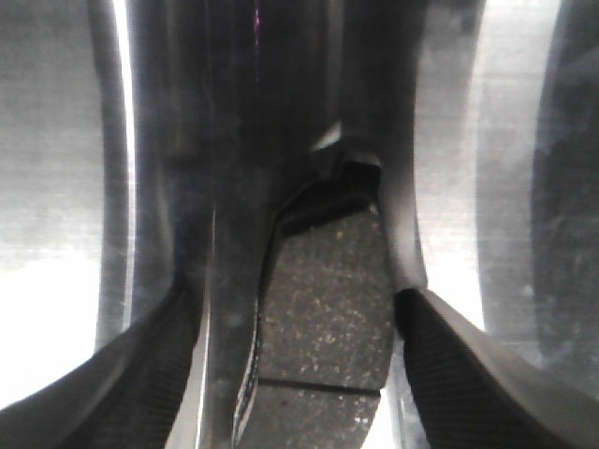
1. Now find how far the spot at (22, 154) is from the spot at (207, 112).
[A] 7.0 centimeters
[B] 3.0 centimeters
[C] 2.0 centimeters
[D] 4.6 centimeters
D
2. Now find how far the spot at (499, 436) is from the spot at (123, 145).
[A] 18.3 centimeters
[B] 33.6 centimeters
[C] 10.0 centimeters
C
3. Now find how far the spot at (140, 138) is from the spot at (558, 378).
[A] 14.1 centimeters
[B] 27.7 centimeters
A
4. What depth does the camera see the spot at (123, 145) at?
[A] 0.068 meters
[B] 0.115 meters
B
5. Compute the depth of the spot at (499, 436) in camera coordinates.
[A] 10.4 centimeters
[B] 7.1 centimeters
B
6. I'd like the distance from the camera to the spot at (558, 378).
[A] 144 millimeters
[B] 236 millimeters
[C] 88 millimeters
A
